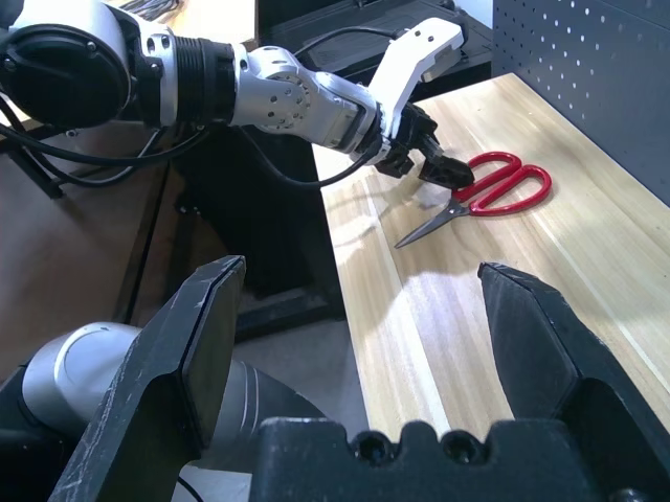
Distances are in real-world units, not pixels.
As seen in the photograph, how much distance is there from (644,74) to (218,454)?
488 millimetres

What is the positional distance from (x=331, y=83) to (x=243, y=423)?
30.1 cm

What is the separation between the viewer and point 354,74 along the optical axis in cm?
82.1

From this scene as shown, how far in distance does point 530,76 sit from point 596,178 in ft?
0.645

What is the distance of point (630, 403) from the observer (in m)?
0.072

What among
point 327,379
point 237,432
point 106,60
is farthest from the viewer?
point 327,379

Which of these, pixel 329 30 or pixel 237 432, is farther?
pixel 329 30

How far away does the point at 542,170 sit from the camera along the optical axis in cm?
39.6

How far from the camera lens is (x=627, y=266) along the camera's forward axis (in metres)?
0.316

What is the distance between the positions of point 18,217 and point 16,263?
38.8cm

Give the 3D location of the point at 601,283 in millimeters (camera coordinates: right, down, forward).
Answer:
(212, 25, 312)

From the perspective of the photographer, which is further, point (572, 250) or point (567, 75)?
point (567, 75)

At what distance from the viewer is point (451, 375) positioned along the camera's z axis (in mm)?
290

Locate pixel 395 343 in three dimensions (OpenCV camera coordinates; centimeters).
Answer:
(5.4, 7.1, 31.8)

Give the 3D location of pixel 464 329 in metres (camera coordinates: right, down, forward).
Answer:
(0.106, 0.060, 0.312)

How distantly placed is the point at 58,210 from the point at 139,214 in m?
0.479

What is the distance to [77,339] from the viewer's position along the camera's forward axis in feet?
1.033

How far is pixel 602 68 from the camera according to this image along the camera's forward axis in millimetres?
376

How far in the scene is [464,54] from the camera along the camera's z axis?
83.7 cm

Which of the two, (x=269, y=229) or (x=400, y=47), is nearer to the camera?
(x=400, y=47)

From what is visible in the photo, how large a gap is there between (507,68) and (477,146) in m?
0.191

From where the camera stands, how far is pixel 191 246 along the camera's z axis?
4.795ft

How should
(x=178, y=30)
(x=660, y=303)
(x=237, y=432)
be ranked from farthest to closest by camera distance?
1. (x=178, y=30)
2. (x=237, y=432)
3. (x=660, y=303)
